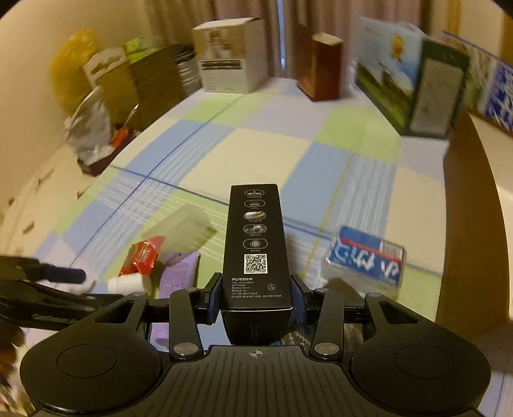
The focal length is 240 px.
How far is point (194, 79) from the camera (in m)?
1.254
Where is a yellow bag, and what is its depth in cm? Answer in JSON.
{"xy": [72, 87], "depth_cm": 91.9}
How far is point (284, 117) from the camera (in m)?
0.424
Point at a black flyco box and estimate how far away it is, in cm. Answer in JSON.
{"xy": [257, 300], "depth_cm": 12.0}
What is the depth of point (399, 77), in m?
0.316
